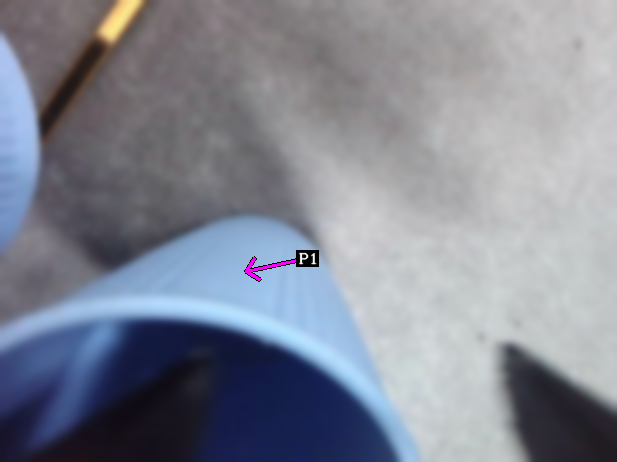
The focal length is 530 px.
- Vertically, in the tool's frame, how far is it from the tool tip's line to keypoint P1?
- Up 3.2cm.
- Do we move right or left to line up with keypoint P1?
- Left.
